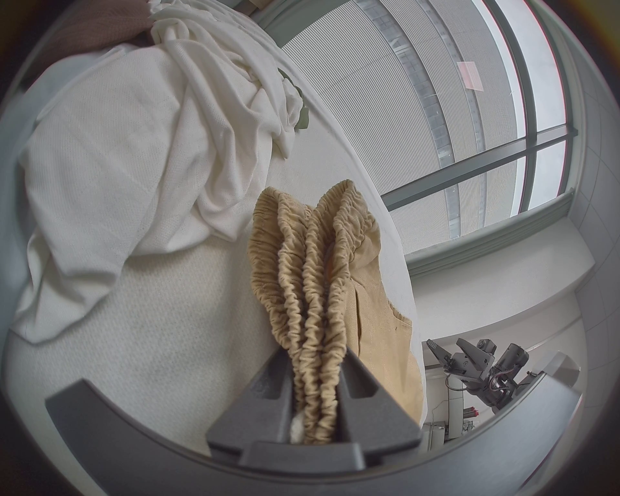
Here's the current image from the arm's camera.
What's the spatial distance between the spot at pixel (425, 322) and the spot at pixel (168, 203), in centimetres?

215.8 centimetres.

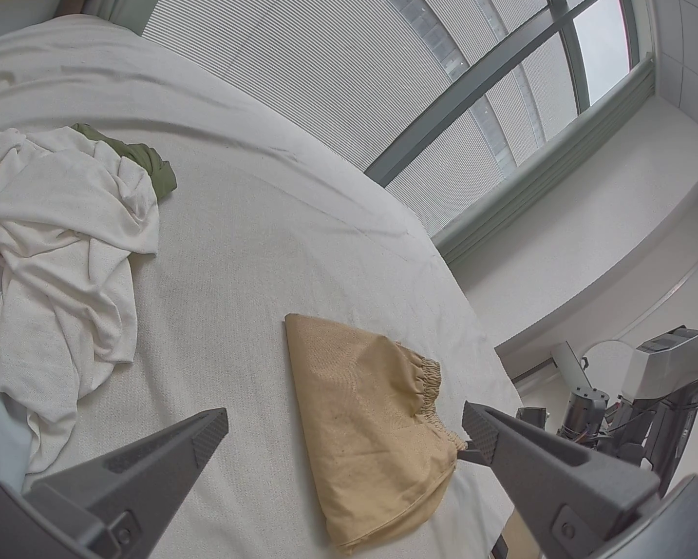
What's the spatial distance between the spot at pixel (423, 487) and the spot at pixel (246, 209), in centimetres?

44.3 centimetres.

